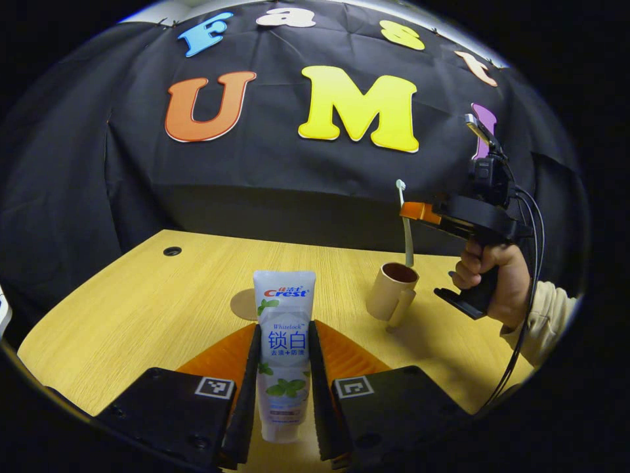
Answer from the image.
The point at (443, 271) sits five hundred sixty-one millimetres from the camera.
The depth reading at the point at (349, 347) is one hundred nine millimetres.
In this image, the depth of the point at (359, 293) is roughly four hundred twenty-five millimetres.
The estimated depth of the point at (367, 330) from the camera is three hundred twenty-eight millimetres.
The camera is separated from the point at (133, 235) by five hundred forty-eight millimetres.
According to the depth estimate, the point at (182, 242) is five hundred twenty-six millimetres from the camera.
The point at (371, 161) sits five hundred fifty-five millimetres from the camera.
